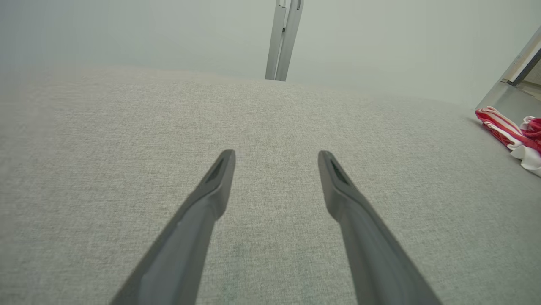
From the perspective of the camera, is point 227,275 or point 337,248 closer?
point 227,275

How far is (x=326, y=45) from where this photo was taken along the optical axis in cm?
67.8

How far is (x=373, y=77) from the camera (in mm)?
777

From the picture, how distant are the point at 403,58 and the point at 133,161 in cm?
89.7

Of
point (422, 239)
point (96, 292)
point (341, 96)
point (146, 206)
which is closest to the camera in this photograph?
point (96, 292)

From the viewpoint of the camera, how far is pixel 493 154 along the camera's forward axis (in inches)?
13.09

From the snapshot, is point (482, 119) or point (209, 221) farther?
point (482, 119)

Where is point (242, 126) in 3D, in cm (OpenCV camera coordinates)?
(-3.4, -2.3, 25.6)

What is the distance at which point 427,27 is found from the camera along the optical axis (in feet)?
2.23

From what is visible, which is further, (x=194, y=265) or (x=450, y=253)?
(x=450, y=253)

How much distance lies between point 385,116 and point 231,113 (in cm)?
26.5

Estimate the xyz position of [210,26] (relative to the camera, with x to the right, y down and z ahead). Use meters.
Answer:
(-0.177, -0.347, 0.598)

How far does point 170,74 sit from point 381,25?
0.67 m

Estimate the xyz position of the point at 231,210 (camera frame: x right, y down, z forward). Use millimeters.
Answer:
(-32, 55, 171)

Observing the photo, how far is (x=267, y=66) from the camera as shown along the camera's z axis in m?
0.70

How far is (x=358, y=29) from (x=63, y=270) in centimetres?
81.9

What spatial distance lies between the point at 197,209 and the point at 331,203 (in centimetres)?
5.2

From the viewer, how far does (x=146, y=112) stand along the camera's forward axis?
250mm

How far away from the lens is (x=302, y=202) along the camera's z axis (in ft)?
0.62

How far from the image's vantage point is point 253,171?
0.20m

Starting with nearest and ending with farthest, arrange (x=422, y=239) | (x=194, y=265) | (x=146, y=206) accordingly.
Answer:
1. (x=194, y=265)
2. (x=146, y=206)
3. (x=422, y=239)

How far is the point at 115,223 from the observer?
0.15 meters

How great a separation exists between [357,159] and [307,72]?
56.1 centimetres
